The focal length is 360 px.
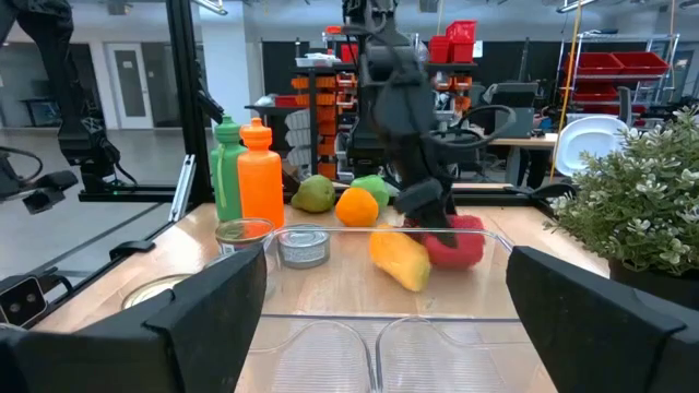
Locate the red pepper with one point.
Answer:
[469, 249]

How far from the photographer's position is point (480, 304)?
41.6 cm

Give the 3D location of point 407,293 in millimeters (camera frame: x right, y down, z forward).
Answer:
(70, 116, 438)

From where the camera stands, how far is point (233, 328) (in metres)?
0.082

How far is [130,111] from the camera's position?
5.137 metres

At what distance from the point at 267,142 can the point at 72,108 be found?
446mm

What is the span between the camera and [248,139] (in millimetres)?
573

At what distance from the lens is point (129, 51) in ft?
16.107

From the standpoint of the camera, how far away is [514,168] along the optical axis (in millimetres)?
2462

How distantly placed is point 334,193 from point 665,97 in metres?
5.152

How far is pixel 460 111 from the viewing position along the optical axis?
87.80 inches

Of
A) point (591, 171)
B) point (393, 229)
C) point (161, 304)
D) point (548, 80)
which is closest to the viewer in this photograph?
point (161, 304)

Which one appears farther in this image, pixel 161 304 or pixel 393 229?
pixel 393 229

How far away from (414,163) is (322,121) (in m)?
2.363

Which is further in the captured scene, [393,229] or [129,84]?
[129,84]

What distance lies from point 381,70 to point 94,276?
1.533 feet

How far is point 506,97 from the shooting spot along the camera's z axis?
2.170 m

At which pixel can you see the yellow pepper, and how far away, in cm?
(399, 259), 45.0 cm

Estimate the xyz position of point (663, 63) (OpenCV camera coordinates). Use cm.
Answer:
(353.9, -153.7, 398.2)
